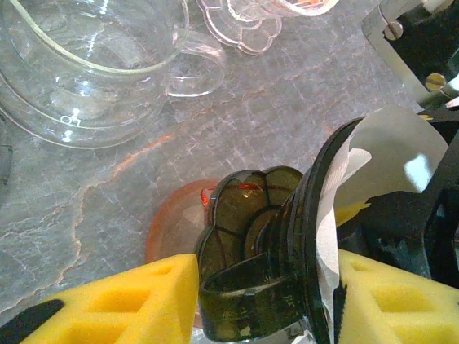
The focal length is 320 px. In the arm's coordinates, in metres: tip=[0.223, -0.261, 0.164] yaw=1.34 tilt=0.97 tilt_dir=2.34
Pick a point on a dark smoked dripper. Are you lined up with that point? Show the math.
Dark smoked dripper: at (244, 230)
Going straight down, the gripper lands at: (260, 267)
Offset right in the image ≈ 0.032 m, after correcting for the viewing angle (in raw pixels, the point is left of the landing spot)
Offset up in the image ≈ 0.015 m
Image right, in the arm's axes = (cos(yaw), sin(yaw)) = (cos(1.34), sin(1.34)) = (0.229, 0.973)
Image up, in the arm's axes = (-sin(yaw), cos(yaw)) = (-0.973, 0.229)
Move = offset right × image right + offset up × image up = 0.032 × (0.229, 0.973) + 0.015 × (-0.973, 0.229) = (-0.007, 0.035) m
New position = tip + move = (0.223, -0.261) + (-0.007, 0.035) = (0.216, -0.226) m
Distance to move = √((-0.007)² + 0.035²) = 0.036 m
Lined up (within 0.02 m)? 0.036 ≥ 0.02, so no
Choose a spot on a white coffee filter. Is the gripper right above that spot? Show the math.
White coffee filter: at (399, 140)
Going straight down, the gripper lands at: (260, 267)
Offset right in the image ≈ 0.057 m
Offset up in the image ≈ 0.046 m
Image right, in the arm's axes = (cos(yaw), sin(yaw)) = (cos(1.34), sin(1.34)) = (0.229, 0.973)
Image up, in the arm's axes = (-sin(yaw), cos(yaw)) = (-0.973, 0.229)
Move = offset right × image right + offset up × image up = 0.057 × (0.229, 0.973) + 0.046 × (-0.973, 0.229) = (-0.032, 0.066) m
New position = tip + move = (0.223, -0.261) + (-0.032, 0.066) = (0.191, -0.195) m
Distance to move = √((-0.032)² + 0.066²) = 0.073 m
Lined up (within 0.02 m)? 0.073 ≥ 0.02, so no
